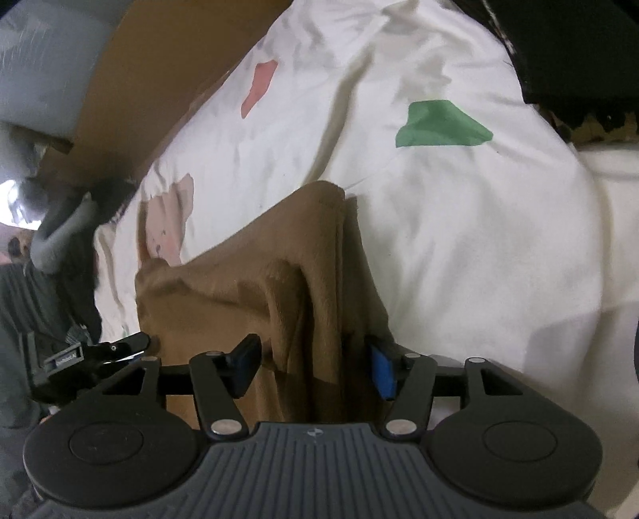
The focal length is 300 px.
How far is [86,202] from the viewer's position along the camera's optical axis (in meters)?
0.617

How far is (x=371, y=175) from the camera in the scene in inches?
6.38

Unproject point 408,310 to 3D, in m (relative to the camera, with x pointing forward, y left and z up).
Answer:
(0.137, -0.044, -0.018)

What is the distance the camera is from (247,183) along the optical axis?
0.245m

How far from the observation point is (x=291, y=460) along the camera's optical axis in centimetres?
4.8

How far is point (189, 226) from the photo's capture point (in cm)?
30.6

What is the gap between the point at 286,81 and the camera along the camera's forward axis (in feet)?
0.776

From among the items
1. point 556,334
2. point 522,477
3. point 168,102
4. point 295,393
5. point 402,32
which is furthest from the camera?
point 168,102

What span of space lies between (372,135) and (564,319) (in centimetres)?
14.4

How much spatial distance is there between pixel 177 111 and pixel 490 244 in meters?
0.602

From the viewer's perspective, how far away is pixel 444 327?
12.3 cm

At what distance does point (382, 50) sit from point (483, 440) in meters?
0.220

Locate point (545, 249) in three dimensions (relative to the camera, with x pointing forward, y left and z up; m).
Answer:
(0.094, -0.093, 0.009)

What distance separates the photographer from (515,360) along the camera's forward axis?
0.313 feet

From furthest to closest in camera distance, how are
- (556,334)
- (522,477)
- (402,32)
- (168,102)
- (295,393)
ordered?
1. (168,102)
2. (402,32)
3. (295,393)
4. (556,334)
5. (522,477)

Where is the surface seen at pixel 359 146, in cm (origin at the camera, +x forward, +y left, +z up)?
(17.0, -2.6, 7.7)

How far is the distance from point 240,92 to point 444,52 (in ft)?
0.805

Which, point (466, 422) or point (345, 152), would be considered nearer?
point (466, 422)

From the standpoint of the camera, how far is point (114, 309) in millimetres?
467

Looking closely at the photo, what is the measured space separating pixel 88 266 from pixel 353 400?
690mm

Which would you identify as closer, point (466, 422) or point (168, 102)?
point (466, 422)

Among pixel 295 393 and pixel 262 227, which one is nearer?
pixel 295 393

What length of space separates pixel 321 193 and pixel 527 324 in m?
0.110
